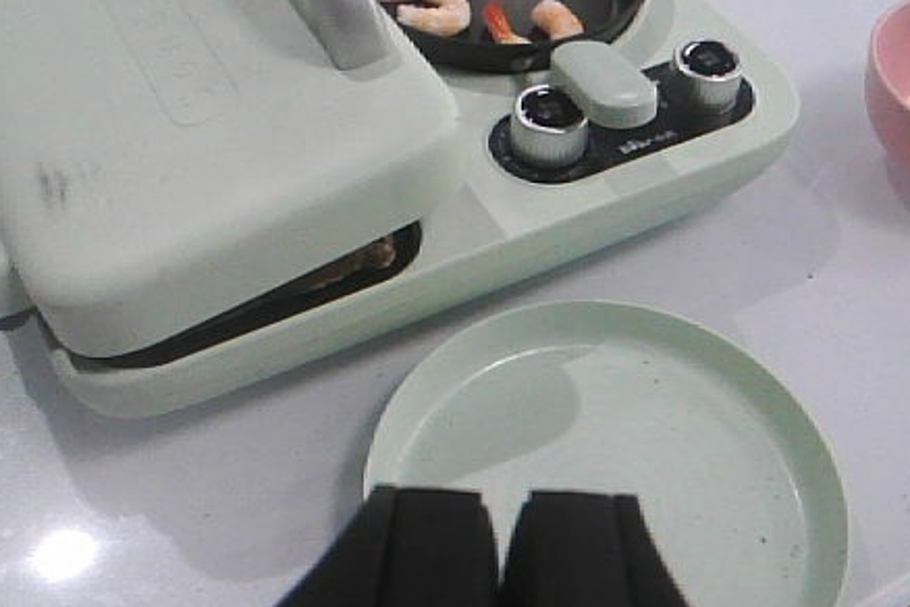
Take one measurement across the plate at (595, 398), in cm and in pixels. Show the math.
Real span ~ 18.2 cm
Edge pixels: (430, 354), (844, 571)
Apparent span = sqrt((844 - 430)**2 + (571 - 354)**2) = 467 px
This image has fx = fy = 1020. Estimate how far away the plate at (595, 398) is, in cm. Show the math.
Depth = focal length * real span / apparent span = 1020 * 18.2 / 467 = 39.8 cm
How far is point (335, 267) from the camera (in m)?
0.389
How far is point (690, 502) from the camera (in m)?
0.409
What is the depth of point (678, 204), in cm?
46.5
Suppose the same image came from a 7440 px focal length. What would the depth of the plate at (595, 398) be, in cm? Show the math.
Depth = focal length * real span / apparent span = 7440 * 18.2 / 467 = 290.0 cm
